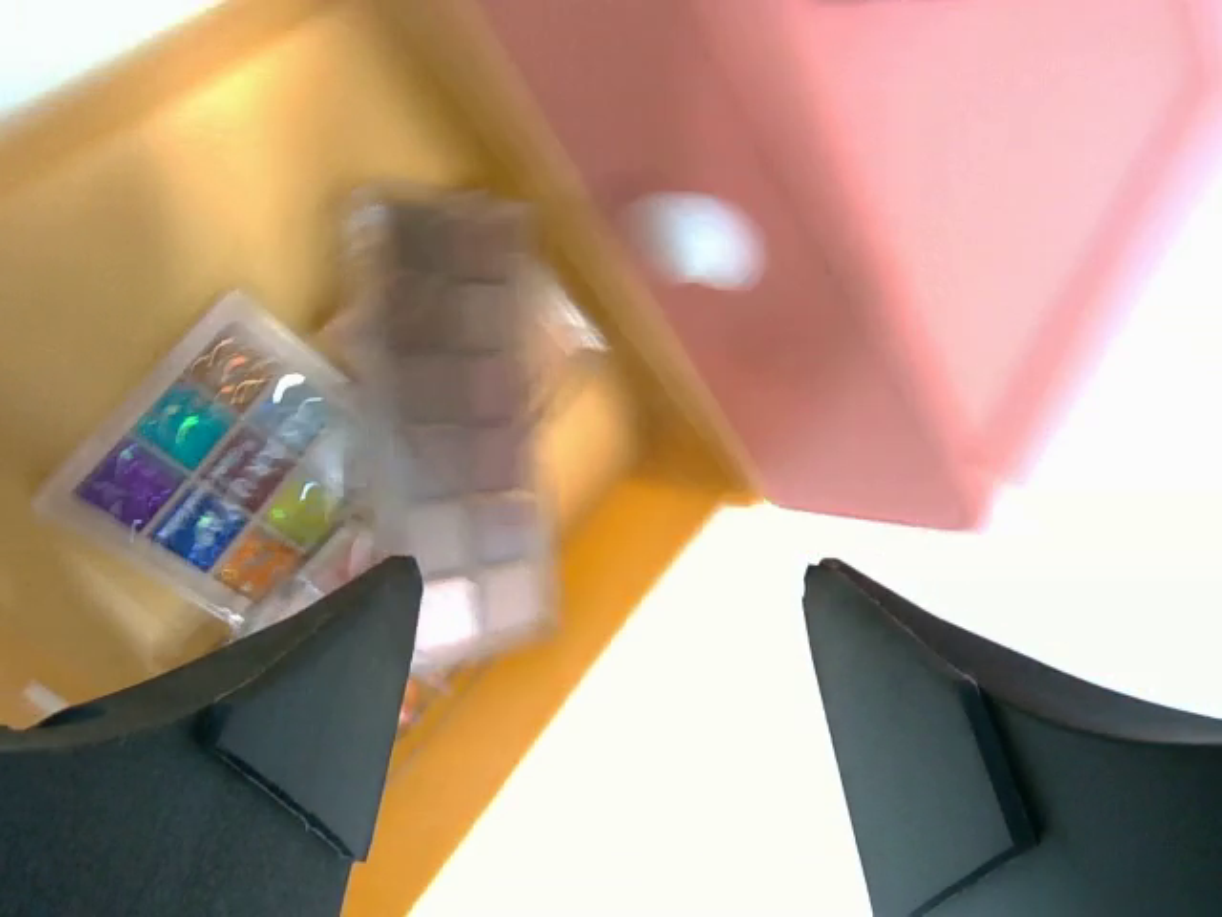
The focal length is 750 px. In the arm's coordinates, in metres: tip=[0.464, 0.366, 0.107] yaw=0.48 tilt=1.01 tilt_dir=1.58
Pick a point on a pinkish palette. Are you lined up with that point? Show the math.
Pinkish palette: pixel (459, 404)
Spot straight below the gripper: (477, 550)
Error right in the picture ≈ -0.005 m
Error up in the picture ≈ 0.039 m
Picture right, in the arm's axes = (cos(yaw), sin(yaw)) = (cos(0.48), sin(0.48)) = (0.887, 0.462)
Picture up, in the arm's axes = (-sin(yaw), cos(yaw)) = (-0.462, 0.887)
Move = error right × picture right + error up × picture up = -0.005 × (0.887, 0.462) + 0.039 × (-0.462, 0.887) = (-0.022, 0.032) m
New position = tip + move = (0.464, 0.366) + (-0.022, 0.032) = (0.442, 0.398) m
Length of the move = √((-0.022)² + 0.032²) = 0.039 m
Lined up (within 0.02 m)? 0.039 ≥ 0.02, so no
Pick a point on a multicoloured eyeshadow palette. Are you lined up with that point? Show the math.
Multicoloured eyeshadow palette: pixel (201, 478)
Spot straight below the gripper: (477, 550)
Error right in the picture ≈ -0.058 m
Error up in the picture ≈ 0.019 m
Picture right, in the arm's axes = (cos(yaw), sin(yaw)) = (cos(0.48), sin(0.48)) = (0.887, 0.462)
Picture up, in the arm's axes = (-sin(yaw), cos(yaw)) = (-0.462, 0.887)
Move = error right × picture right + error up × picture up = -0.058 × (0.887, 0.462) + 0.019 × (-0.462, 0.887) = (-0.060, -0.010) m
New position = tip + move = (0.464, 0.366) + (-0.060, -0.010) = (0.404, 0.356) m
Length of the move = √((-0.060)² + (-0.010)²) = 0.061 m
Lined up (within 0.02 m)? 0.061 ≥ 0.02, so no
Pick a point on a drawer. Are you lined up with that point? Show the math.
Drawer: pixel (115, 230)
Spot straight below the gripper: (477, 550)
Error right in the picture ≈ -0.077 m
Error up in the picture ≈ 0.085 m
Picture right, in the arm's axes = (cos(yaw), sin(yaw)) = (cos(0.48), sin(0.48)) = (0.887, 0.462)
Picture up, in the arm's axes = (-sin(yaw), cos(yaw)) = (-0.462, 0.887)
Move = error right × picture right + error up × picture up = -0.077 × (0.887, 0.462) + 0.085 × (-0.462, 0.887) = (-0.108, 0.040) m
New position = tip + move = (0.464, 0.366) + (-0.108, 0.040) = (0.356, 0.406) m
Length of the move = √((-0.108)² + 0.040²) = 0.115 m
Lined up (within 0.02 m)? 0.115 ≥ 0.02, so no
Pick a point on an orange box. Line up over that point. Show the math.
Orange box: pixel (596, 627)
Spot straight below the gripper: (477, 550)
Error right in the picture ≈ 0.043 m
Error up in the picture ≈ -0.027 m
Picture right, in the arm's axes = (cos(yaw), sin(yaw)) = (cos(0.48), sin(0.48)) = (0.887, 0.462)
Picture up, in the arm's axes = (-sin(yaw), cos(yaw)) = (-0.462, 0.887)
Move = error right × picture right + error up × picture up = 0.043 × (0.887, 0.462) + (-0.027) × (-0.462, 0.887) = (0.051, -0.004) m
New position = tip + move = (0.464, 0.366) + (0.051, -0.004) = (0.515, 0.362) m
Length of the move = √(0.051² + (-0.004)²) = 0.051 m
Lined up before the move (within 0.02 m)? 0.051 ≥ 0.02, so no
